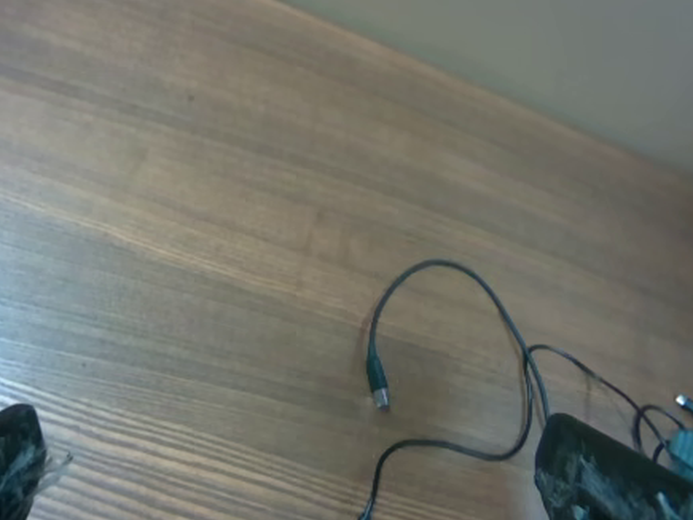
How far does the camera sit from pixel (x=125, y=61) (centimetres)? It's 47.8cm away.
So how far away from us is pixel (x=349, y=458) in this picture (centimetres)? The camera is 38.9cm from pixel (x=349, y=458).
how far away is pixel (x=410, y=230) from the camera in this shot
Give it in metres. About 0.519m.
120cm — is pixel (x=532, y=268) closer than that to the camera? Yes.
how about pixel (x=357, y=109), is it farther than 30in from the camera No.
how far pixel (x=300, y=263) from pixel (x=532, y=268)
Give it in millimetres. Roughly 259mm.
